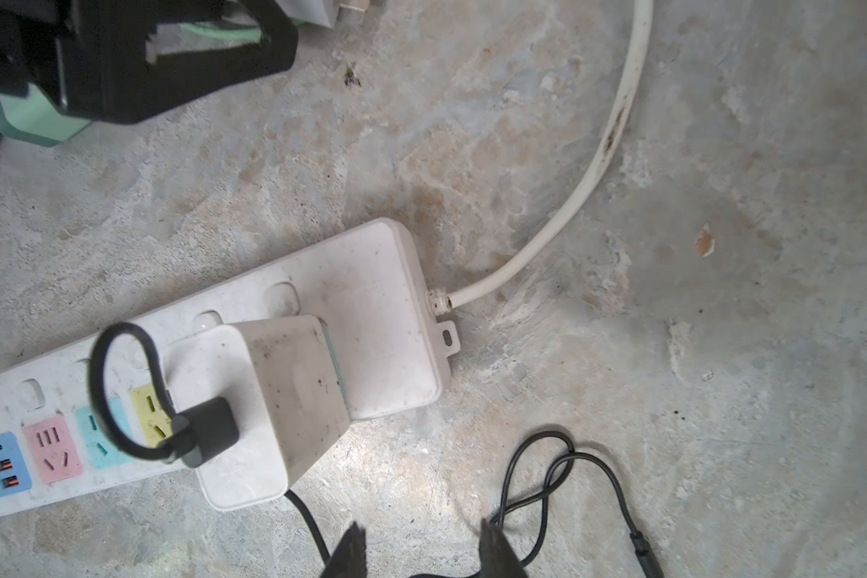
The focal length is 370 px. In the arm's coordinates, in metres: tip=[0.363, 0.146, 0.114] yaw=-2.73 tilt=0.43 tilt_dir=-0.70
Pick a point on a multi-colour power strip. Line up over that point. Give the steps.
Multi-colour power strip: pixel (42, 455)
Spot straight below the gripper: (466, 420)
Gap right in the image ≈ -0.247 m
Gap up in the image ≈ -0.028 m
Image right, in the arm's axes = (cos(yaw), sin(yaw)) = (cos(-2.73), sin(-2.73)) = (-0.916, -0.400)
Image up, in the arm's axes = (-sin(yaw), cos(yaw)) = (0.400, -0.916)
Move = gap right × image right + gap up × image up = -0.247 × (-0.916, -0.400) + (-0.028) × (0.400, -0.916) = (0.215, 0.124) m
Goal = tip + move = (0.363, 0.146) + (0.215, 0.124) = (0.578, 0.270) m
Distance to move = √(0.215² + 0.124²) = 0.248 m
Lined up before the move (within 0.02 m)? 0.248 ≥ 0.02, so no
